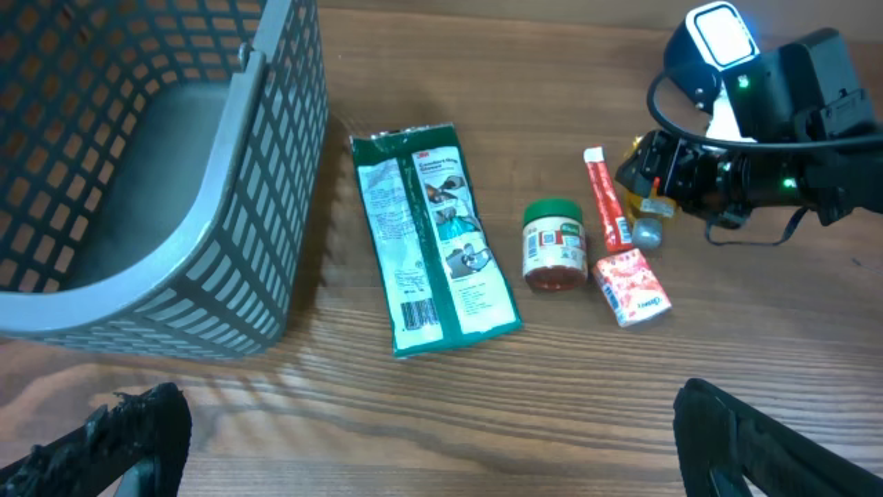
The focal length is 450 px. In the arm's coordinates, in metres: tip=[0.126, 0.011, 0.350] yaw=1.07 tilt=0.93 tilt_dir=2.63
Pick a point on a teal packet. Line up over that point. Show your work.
Teal packet: at (446, 287)
Going straight down, the gripper lands at: (431, 462)
Offset right in the picture ≈ 0.012 m
Offset up in the picture ≈ 0.172 m
Picture right, in the arm's axes = (cos(yaw), sin(yaw)) = (cos(1.07), sin(1.07)) = (0.480, 0.877)
Picture up, in the arm's axes = (-sin(yaw), cos(yaw)) = (-0.877, 0.480)
Move = offset right · picture right + offset up · picture up = 0.012 · (0.480, 0.877) + 0.172 · (-0.877, 0.480) = (-0.145, 0.093) m
Target = tip + move = (0.126, 0.011) + (-0.145, 0.093) = (-0.019, 0.104) m
Length of the move = √((-0.145)² + 0.093²) = 0.172 m
Already lined up (within 0.02 m)? 0.172 ≥ 0.02, so no
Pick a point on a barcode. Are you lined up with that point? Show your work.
Barcode: at (418, 311)
Going straight down, the gripper lands at: (431, 462)
Offset right in the picture ≈ -0.016 m
Offset up in the picture ≈ 0.144 m
Picture right, in the arm's axes = (cos(yaw), sin(yaw)) = (cos(1.07), sin(1.07)) = (0.480, 0.877)
Picture up, in the arm's axes = (-sin(yaw), cos(yaw)) = (-0.877, 0.480)
Move = offset right · picture right + offset up · picture up = -0.016 · (0.480, 0.877) + 0.144 · (-0.877, 0.480) = (-0.134, 0.055) m
Target = tip + move = (0.126, 0.011) + (-0.134, 0.055) = (-0.008, 0.066) m
Length of the move = √((-0.134)² + 0.055²) = 0.145 m
Lined up (within 0.02 m)? 0.145 ≥ 0.02, so no
